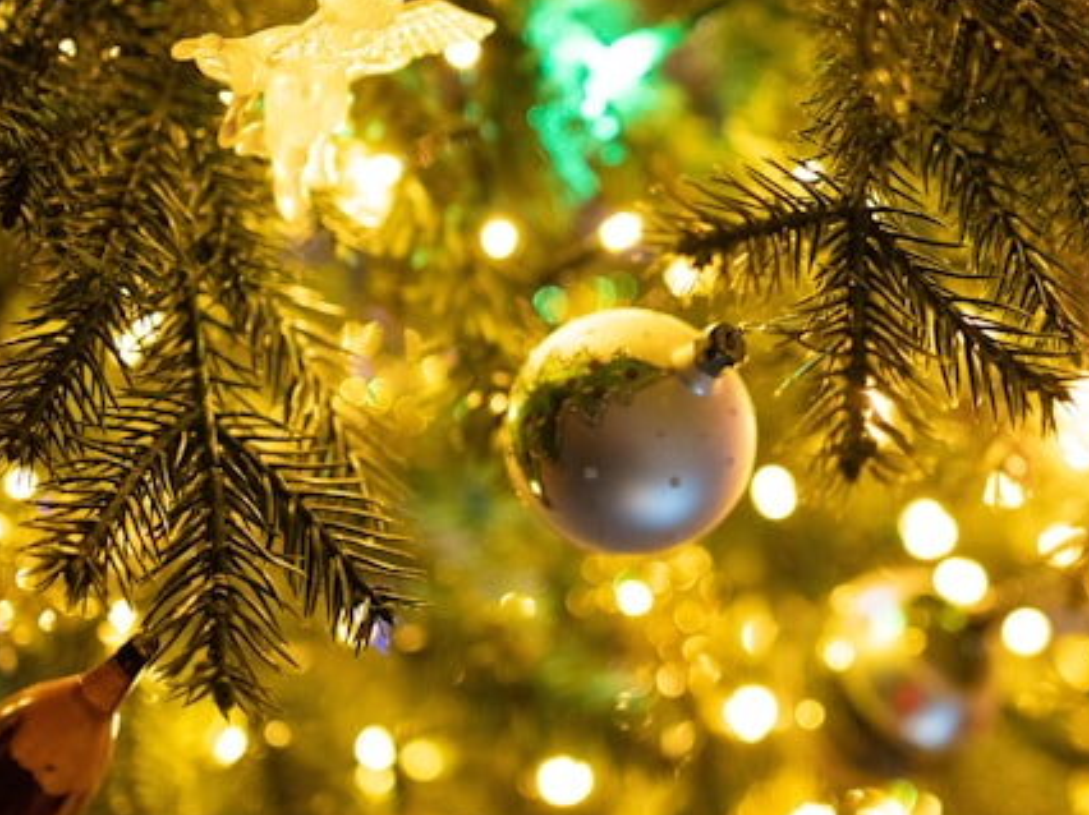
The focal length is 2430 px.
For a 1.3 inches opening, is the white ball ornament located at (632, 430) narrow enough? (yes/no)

no

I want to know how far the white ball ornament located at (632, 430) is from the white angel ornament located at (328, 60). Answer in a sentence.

The 3D distance between the white ball ornament located at (632, 430) and the white angel ornament located at (328, 60) comes to 4.4 inches.

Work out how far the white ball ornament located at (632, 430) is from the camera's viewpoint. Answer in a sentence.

The image puts the white ball ornament located at (632, 430) at a depth of 22.1 inches.

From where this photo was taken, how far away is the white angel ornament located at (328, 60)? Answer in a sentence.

The white angel ornament located at (328, 60) is at a depth of 22.4 inches.

